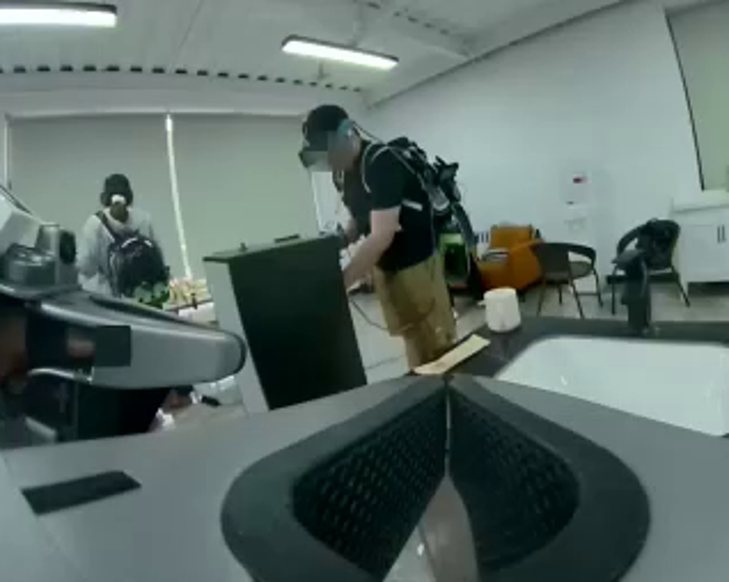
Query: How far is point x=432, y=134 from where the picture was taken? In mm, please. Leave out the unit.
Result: 3890
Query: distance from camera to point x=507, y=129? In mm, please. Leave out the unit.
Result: 3125
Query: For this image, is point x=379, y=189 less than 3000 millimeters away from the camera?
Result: Yes.
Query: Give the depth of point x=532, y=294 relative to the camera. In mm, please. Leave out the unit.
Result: 3152
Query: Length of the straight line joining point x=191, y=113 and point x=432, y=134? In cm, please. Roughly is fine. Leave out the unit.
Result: 283
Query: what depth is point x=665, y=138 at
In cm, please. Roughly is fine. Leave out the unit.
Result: 201
